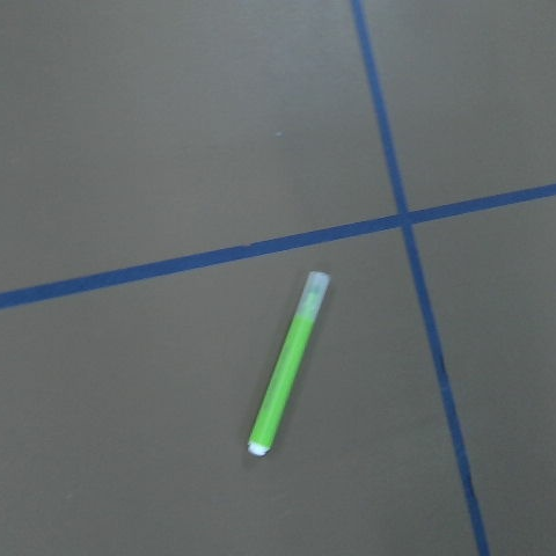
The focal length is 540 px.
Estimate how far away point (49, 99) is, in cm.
36.9
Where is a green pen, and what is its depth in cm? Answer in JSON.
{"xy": [300, 329], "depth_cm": 38.7}
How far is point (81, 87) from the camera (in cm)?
37.6
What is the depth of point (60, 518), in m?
0.34
